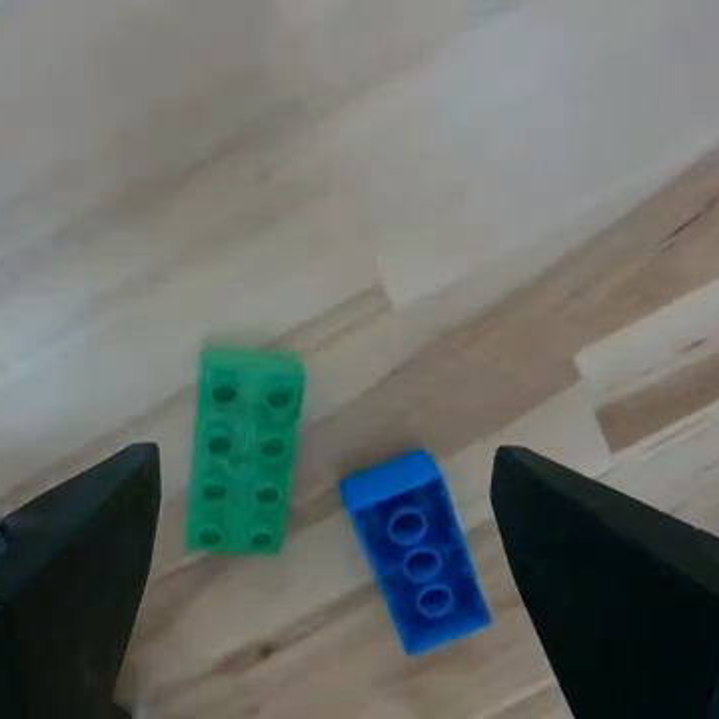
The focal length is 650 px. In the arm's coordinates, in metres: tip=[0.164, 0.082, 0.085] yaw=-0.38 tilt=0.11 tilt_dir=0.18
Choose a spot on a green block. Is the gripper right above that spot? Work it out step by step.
Green block: at (250, 378)
Going straight down, the gripper lands at: (284, 334)
Gap right in the image ≈ -0.012 m
Gap up in the image ≈ -0.009 m
Image right, in the arm's axes = (cos(yaw), sin(yaw)) = (cos(-0.38), sin(-0.38)) = (0.929, -0.371)
Image up, in the arm's axes = (-sin(yaw), cos(yaw)) = (0.371, 0.929)
Move = gap right × image right + gap up × image up = -0.012 × (0.929, -0.371) + (-0.009) × (0.371, 0.929) = (-0.014, -0.004) m
Goal = tip + move = (0.164, 0.082) + (-0.014, -0.004) = (0.150, 0.078) m
Distance to move = √((-0.014)² + (-0.004)²) = 0.015 m
Lined up (within 0.02 m)? 0.015 < 0.02, so yes
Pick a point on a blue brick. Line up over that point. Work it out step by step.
Blue brick: at (398, 502)
Going straight down, the gripper lands at: (284, 334)
Gap right in the image ≈ 0.036 m
Gap up in the image ≈ -0.051 m
Image right, in the arm's axes = (cos(yaw), sin(yaw)) = (cos(-0.38), sin(-0.38)) = (0.929, -0.371)
Image up, in the arm's axes = (-sin(yaw), cos(yaw)) = (0.371, 0.929)
Move = gap right × image right + gap up × image up = 0.036 × (0.929, -0.371) + (-0.051) × (0.371, 0.929) = (0.015, -0.061) m
Goal = tip + move = (0.164, 0.082) + (0.015, -0.061) = (0.179, 0.021) m
Distance to move = √(0.015² + (-0.061)²) = 0.063 m
Lined up before the move (within 0.02 m)? 0.063 ≥ 0.02, so no
